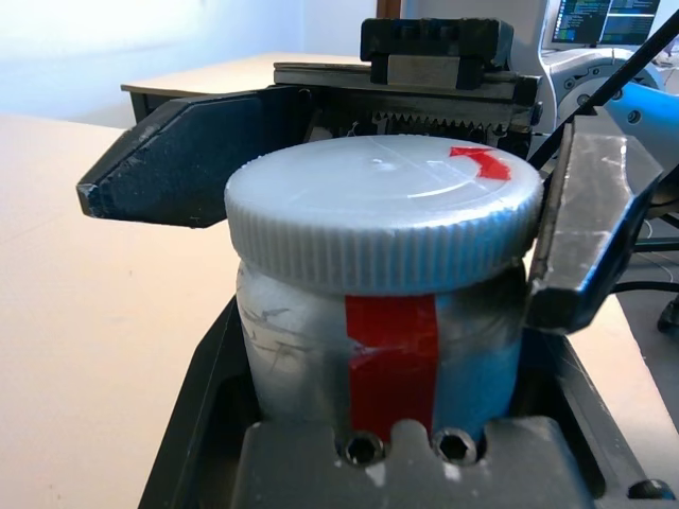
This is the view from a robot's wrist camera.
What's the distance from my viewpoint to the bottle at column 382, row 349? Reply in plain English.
Roughly 8 cm from the viewpoint.

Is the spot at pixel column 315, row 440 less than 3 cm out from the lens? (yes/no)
No

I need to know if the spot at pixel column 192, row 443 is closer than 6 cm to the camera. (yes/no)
No

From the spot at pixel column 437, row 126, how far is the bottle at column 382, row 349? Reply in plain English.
approx 9 cm

